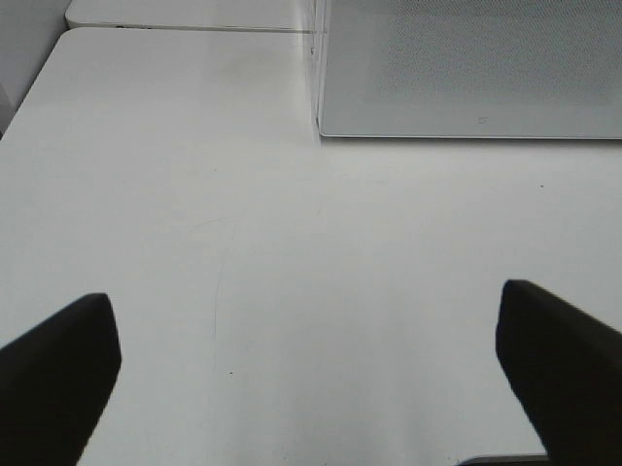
Depth reading at the surface at <289, 422>?

around 0.342 meters

How far from the surface at <483, 405> is the surface at <403, 421>?

around 0.062 meters

Is the surface at <375, 32> farther from the camera than the surface at <483, 405>? Answer yes or no.

yes

Work out how far the surface at <403, 421> is from the camera's viewpoint.

around 0.346 meters

What depth does the camera see the surface at <131, 449> at?

around 0.327 meters

depth of the surface at <193, 394>

around 0.353 meters

how far away is the surface at <131, 449> from the surface at <289, 422>

around 0.107 meters

What's the depth to the surface at <566, 425>?

around 0.096 meters

